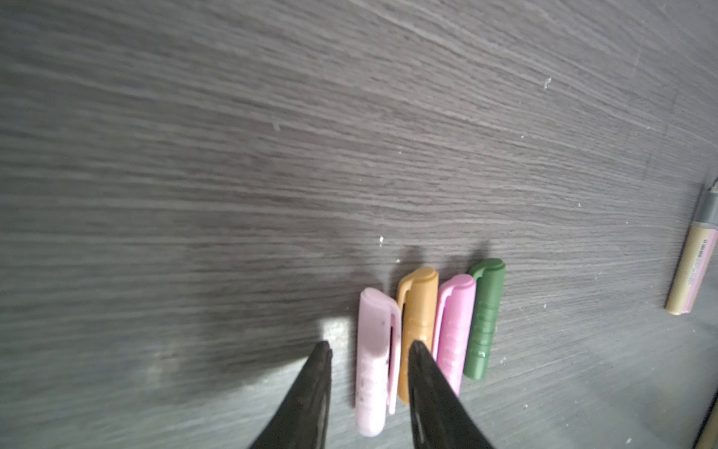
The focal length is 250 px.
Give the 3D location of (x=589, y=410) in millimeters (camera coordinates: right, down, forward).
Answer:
(192, 160, 218)

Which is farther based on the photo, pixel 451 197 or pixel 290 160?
pixel 451 197

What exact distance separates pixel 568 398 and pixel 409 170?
22.8 cm

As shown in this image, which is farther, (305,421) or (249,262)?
(249,262)

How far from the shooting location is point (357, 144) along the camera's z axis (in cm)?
9.3

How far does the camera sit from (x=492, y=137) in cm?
11.9

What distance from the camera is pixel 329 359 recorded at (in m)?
0.093

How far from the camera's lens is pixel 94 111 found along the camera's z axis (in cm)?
6.4

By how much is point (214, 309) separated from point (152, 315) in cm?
1.6

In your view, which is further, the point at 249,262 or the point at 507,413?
the point at 507,413

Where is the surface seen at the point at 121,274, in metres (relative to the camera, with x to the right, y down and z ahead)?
(-0.071, 0.016, 0.072)

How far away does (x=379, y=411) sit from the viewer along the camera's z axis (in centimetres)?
10.4

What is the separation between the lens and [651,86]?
167 millimetres

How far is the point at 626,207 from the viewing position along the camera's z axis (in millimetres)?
182

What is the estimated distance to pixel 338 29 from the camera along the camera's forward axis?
3.30 inches

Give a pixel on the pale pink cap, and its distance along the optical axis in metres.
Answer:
(373, 361), 0.100 metres

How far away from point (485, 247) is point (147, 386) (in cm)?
14.5

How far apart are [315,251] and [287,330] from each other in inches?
1.19
